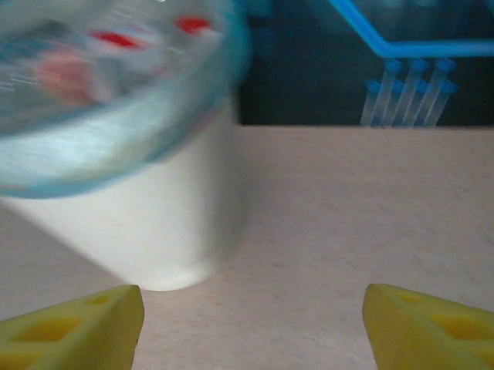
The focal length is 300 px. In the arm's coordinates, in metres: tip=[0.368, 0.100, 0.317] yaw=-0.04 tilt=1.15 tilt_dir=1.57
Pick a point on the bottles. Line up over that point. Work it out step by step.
Bottles: at (116, 42)
Spot straight below the gripper: below the picture
Offset right in the picture ≈ -0.101 m
Offset up in the picture ≈ 0.193 m
Picture right, in the arm's axes = (cos(yaw), sin(yaw)) = (cos(-0.04), sin(-0.04)) = (0.999, -0.040)
Picture up, in the arm's axes = (-sin(yaw), cos(yaw)) = (0.040, 0.999)
Move = offset right × picture right + offset up × picture up = -0.101 × (0.999, -0.040) + 0.193 × (0.040, 0.999) = (-0.093, 0.197) m
Goal = tip + move = (0.368, 0.100) + (-0.093, 0.197) = (0.275, 0.297) m
Length of the move = √((-0.093)² + 0.197²) = 0.218 m
Lined up before moving (within 0.02 m)? 0.218 ≥ 0.02, so no
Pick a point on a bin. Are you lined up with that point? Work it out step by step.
Bin: at (146, 231)
Spot straight below the gripper: below the picture
Offset right in the picture ≈ -0.108 m
Offset up in the picture ≈ 0.110 m
Picture right, in the arm's axes = (cos(yaw), sin(yaw)) = (cos(-0.04), sin(-0.04)) = (0.999, -0.040)
Picture up, in the arm's axes = (-sin(yaw), cos(yaw)) = (0.040, 0.999)
Move = offset right × picture right + offset up × picture up = -0.108 × (0.999, -0.040) + 0.110 × (0.040, 0.999) = (-0.103, 0.114) m
Goal = tip + move = (0.368, 0.100) + (-0.103, 0.114) = (0.265, 0.214) m
Length of the move = √((-0.103)² + 0.114²) = 0.154 m
Lined up (within 0.02 m)? 0.154 ≥ 0.02, so no
